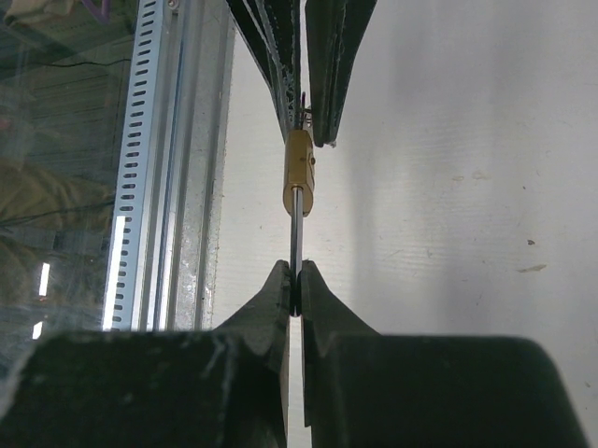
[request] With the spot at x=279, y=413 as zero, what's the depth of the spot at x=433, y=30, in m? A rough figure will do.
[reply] Roughly 0.20 meters.
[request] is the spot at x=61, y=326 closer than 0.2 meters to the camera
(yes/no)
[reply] No.
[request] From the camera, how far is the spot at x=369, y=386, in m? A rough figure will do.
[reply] Roughly 0.03 meters.
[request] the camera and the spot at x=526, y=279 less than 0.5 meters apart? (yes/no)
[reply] Yes.
